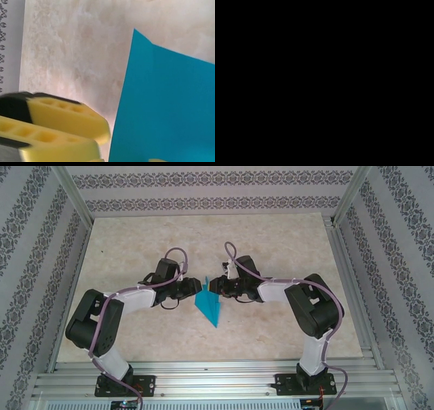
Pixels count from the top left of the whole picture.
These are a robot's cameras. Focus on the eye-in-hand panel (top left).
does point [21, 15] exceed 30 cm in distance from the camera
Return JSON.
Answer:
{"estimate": true}
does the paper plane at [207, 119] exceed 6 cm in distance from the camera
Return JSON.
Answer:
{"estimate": true}
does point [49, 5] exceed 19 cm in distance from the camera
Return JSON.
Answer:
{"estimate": true}
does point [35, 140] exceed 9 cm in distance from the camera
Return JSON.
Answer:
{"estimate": true}
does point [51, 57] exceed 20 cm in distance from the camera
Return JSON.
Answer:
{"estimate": true}
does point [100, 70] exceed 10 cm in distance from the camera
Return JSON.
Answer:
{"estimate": true}
